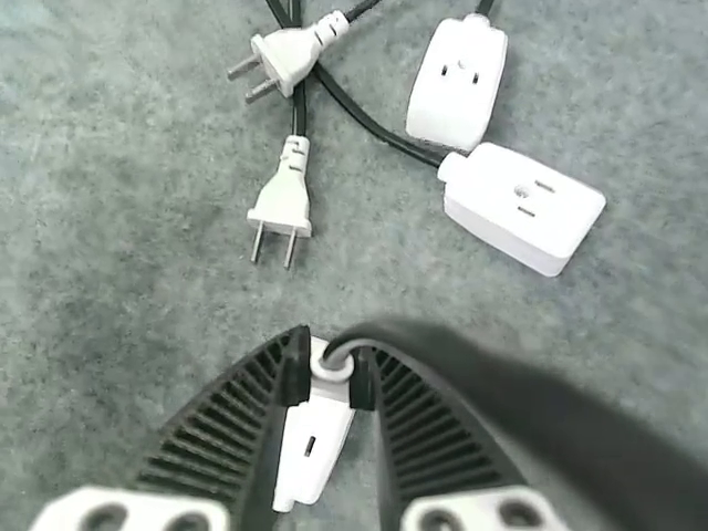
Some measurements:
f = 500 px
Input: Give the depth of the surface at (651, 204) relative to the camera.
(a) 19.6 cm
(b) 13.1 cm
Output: (a) 19.6 cm
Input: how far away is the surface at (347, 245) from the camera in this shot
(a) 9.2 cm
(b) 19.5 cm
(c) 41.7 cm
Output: (b) 19.5 cm
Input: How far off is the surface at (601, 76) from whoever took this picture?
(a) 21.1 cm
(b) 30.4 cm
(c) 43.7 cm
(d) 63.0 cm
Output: (a) 21.1 cm
